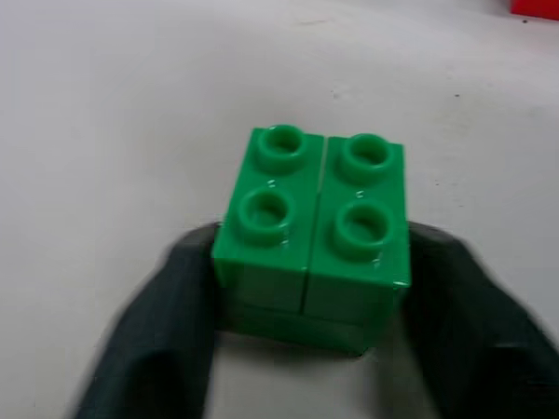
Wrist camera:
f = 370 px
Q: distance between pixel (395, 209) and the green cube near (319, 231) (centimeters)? The distance is about 1.6 centimeters.
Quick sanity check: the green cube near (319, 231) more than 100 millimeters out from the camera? No
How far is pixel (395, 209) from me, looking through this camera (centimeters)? It's roughly 7.4 centimeters from the lens.
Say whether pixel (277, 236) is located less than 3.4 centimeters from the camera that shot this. No
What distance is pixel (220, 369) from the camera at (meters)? I'd say 0.082 meters.
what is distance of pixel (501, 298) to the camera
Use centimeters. Maybe 6.8 centimeters.
